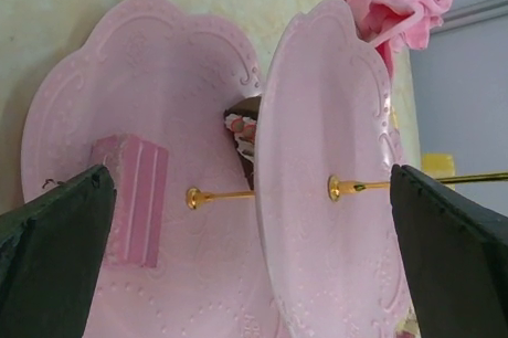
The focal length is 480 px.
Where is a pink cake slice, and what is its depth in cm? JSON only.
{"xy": [134, 158], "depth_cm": 24.7}
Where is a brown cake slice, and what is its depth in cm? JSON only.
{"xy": [241, 116], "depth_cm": 35.7}
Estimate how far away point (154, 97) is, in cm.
30.4
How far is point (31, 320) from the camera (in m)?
0.094
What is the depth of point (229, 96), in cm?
37.1
